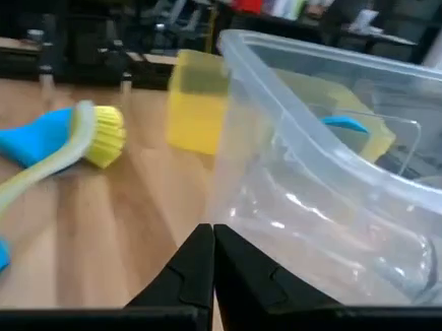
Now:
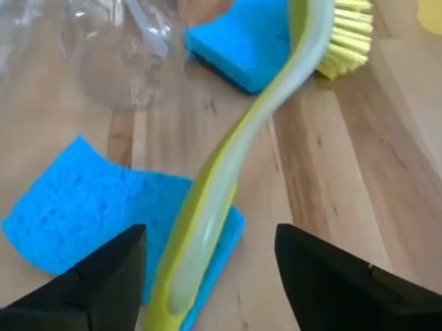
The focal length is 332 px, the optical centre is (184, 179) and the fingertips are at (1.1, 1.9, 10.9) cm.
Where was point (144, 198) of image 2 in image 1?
out of view
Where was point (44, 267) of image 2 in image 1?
out of view
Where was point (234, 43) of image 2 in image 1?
[27, 140]
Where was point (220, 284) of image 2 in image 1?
out of view
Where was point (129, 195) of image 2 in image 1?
out of view
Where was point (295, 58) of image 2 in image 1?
[65, 147]
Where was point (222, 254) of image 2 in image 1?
out of view
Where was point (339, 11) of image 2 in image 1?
[102, 124]
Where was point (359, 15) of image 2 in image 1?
[115, 128]
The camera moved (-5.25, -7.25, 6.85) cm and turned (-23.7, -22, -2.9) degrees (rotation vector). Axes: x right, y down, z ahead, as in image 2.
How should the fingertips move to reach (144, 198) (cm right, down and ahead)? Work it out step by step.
Same point in image 1: out of view, so can't triangulate
Estimated depth: about 16.4 cm
Right of the camera = (x - centre x) * depth / focal length = (144 - 184) * 16.4 / 332 = -2.0 cm
Down from the camera = (y - centre y) * depth / focal length = (198 - 179) * 16.4 / 332 = 0.9 cm
From the fingertips = (right, down, depth) - fingertips = (-2.0, 0.9, 16.4) - (1.1, 1.9, 10.9) = (-3.1, -1.0, 5.5) cm
Would the fingertips close on that exact spot? no
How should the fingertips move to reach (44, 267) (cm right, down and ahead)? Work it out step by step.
Same point in image 1: out of view, so can't triangulate
Estimated depth: about 15.0 cm
Right of the camera = (x - centre x) * depth / focal length = (44 - 184) * 15.0 / 332 = -6.3 cm
Down from the camera = (y - centre y) * depth / focal length = (267 - 179) * 15.0 / 332 = 4.0 cm
From the fingertips = (right, down, depth) - fingertips = (-6.3, 4.0, 15.0) - (1.1, 1.9, 10.9) = (-7.4, 2.1, 4.1) cm
Would the fingertips close on that exact spot? no
